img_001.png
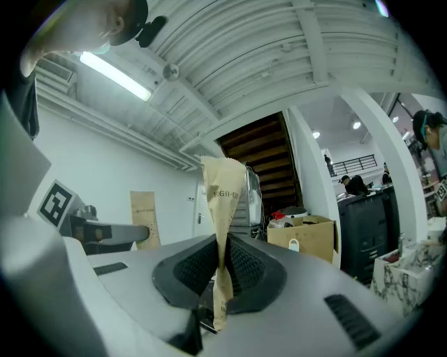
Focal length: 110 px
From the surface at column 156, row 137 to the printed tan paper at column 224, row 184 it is 263 centimeters.
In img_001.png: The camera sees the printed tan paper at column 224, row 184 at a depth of 10 centimeters.
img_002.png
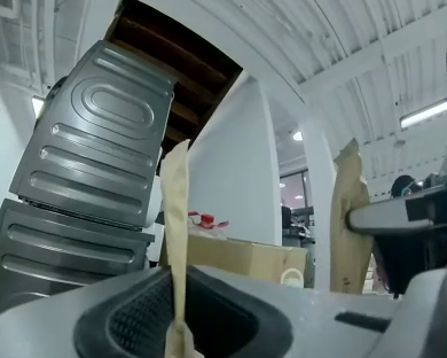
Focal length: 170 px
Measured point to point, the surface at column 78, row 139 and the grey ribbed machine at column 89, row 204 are 23 centimeters apart.
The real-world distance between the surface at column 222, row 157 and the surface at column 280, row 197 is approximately 72 centimeters.
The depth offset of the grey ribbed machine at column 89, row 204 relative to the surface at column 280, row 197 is -80 centimeters.
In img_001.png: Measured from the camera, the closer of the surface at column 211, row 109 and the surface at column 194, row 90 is the surface at column 194, row 90.
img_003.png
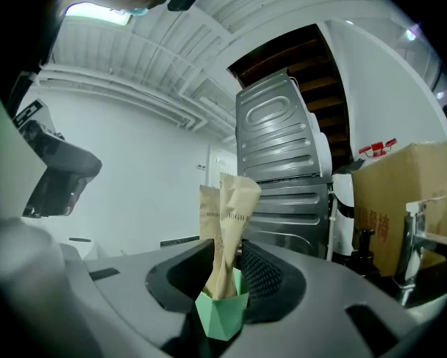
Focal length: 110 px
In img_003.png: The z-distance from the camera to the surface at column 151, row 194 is 161 centimeters.
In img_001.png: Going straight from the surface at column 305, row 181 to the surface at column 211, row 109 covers 197 centimeters.
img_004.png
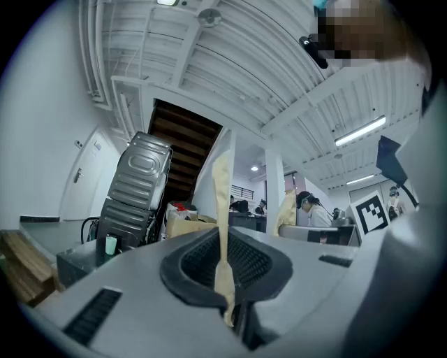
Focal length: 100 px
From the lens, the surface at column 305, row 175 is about 298 centimeters away.
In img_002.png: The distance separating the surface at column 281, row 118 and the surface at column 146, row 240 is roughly 322 centimeters.
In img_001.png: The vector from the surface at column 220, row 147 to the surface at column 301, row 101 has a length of 161 centimeters.
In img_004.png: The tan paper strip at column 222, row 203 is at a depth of 10 centimeters.
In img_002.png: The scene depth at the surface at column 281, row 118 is 316 centimeters.
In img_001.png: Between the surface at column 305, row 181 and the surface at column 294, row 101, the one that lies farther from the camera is the surface at column 305, row 181.
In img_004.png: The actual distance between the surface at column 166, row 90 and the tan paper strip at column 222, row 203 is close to 178 centimeters.
